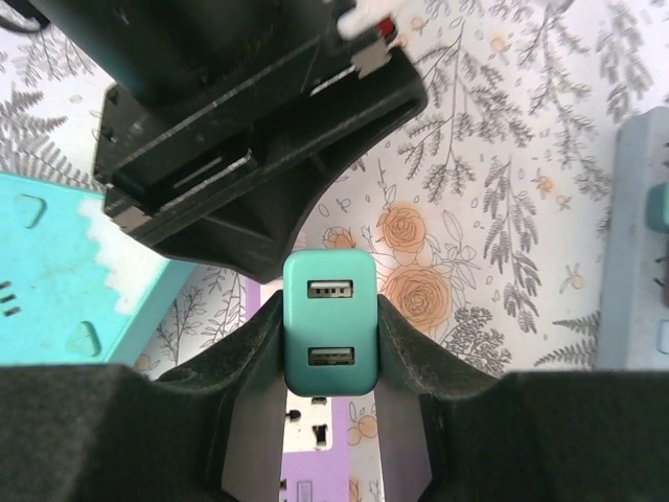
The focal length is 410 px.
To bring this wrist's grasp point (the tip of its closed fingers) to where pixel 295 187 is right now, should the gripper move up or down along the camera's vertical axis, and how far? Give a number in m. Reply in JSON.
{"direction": "up", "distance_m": 0.041}

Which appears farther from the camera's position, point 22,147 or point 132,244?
point 22,147

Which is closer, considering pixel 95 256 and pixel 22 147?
pixel 95 256

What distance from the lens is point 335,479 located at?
0.649 ft

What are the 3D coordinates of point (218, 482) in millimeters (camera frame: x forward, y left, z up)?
(62, 18, -36)

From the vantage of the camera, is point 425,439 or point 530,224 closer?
point 425,439

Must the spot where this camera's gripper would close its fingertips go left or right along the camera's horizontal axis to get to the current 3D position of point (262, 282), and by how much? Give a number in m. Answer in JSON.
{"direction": "left", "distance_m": 0.034}

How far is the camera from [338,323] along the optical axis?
0.362 feet

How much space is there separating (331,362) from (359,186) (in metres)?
0.153

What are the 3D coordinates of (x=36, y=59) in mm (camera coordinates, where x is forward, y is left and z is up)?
(233, 172, 109)

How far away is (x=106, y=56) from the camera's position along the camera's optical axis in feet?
0.332

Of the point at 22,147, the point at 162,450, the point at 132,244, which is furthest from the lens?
the point at 22,147

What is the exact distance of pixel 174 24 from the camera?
0.312ft

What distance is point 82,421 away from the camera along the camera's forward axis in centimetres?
3.2

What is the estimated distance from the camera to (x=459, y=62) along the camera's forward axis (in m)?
0.263

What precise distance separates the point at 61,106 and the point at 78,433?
261mm

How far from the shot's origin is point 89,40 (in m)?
0.097

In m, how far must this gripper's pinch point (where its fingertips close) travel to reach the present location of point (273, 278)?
0.056

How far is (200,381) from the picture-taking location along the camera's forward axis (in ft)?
0.229

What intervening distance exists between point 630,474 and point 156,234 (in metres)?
0.123

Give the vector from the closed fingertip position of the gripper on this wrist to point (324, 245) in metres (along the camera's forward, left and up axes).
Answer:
(0.091, 0.005, 0.022)

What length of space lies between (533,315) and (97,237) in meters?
0.242

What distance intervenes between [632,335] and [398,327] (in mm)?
194

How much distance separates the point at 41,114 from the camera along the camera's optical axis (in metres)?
0.230

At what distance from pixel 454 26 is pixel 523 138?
0.280 feet

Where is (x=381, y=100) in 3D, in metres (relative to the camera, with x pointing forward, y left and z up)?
(0.109, -0.012, 0.039)

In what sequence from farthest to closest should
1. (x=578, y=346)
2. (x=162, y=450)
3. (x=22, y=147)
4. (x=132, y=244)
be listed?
(x=578, y=346), (x=22, y=147), (x=132, y=244), (x=162, y=450)
